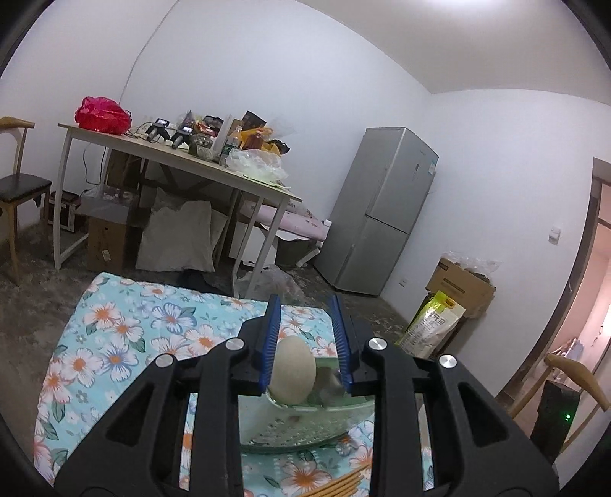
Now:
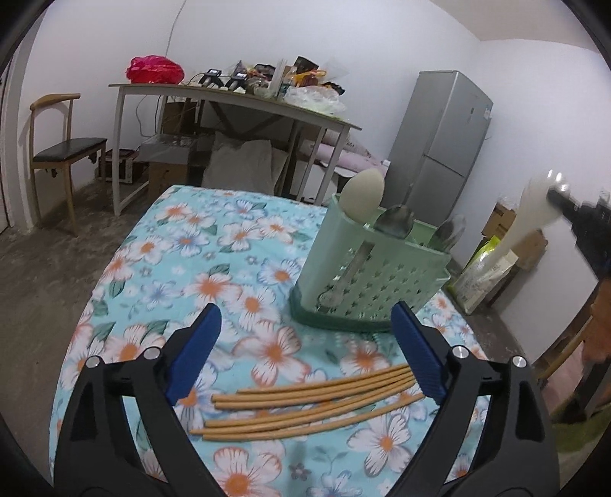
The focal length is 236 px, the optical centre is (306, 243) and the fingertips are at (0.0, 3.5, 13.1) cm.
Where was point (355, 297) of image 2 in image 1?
[288, 437]
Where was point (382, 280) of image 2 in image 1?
[314, 427]
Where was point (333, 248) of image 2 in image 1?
[261, 417]
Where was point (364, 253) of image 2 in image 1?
[293, 420]
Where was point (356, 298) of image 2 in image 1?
[289, 438]
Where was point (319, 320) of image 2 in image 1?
[255, 449]
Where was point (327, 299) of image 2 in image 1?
[260, 440]
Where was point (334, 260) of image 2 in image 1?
[263, 423]
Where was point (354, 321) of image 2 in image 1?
[291, 447]
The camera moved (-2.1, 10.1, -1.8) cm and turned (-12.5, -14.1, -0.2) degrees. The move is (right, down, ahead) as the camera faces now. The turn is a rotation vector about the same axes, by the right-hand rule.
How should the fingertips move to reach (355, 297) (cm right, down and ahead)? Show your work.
In image 1: (288, 437)
Lens distortion: too large to triangulate
Estimated depth ~ 24.3 cm
Right of the camera ~ 5.2 cm
Down from the camera ~ 5.7 cm
Offset = (right, down, depth) - fingertips = (5.2, 5.7, 24.3) - (0.0, 3.5, 13.1) = (5.2, 2.2, 11.2) cm
If I closed now, would that point be between the fingertips? no
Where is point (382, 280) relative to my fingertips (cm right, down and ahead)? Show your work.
In image 1: (314, 427)
Lens distortion: too large to triangulate
Estimated depth ~ 23.0 cm
Right of the camera ~ 7.7 cm
Down from the camera ~ 3.7 cm
Offset = (right, down, depth) - fingertips = (7.7, 3.7, 23.0) - (0.0, 3.5, 13.1) = (7.7, 0.2, 9.9) cm
If I closed now, would that point be between the fingertips? no
